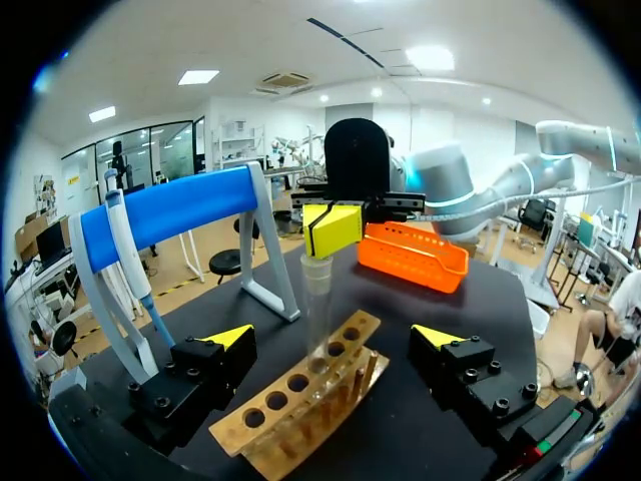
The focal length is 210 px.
> Is the camera more than 0.9 feet away from the rack at 301,392? (yes/no)
No.
> Depth check: which is nearer the camera, pixel 208,311 or pixel 279,133?
Pixel 208,311 is nearer the lens.
> What distance separates pixel 349,90 from the camera? No need to be exact.
Its depth is about 12 feet.
> Could you check if pixel 168,158 is closer to the camera than 5 feet? (yes/no)
No.
> depth of pixel 510,250
No need to be exact.
Pixel 510,250 sits about 8 feet away.
> Estimate depth: pixel 237,106. No need to be exact.
The depth is 12 feet.
> Could you tell me how far apart the rack at 301,392 and pixel 510,250 really are? No need to be exact.
Roughly 12 feet in a straight line.
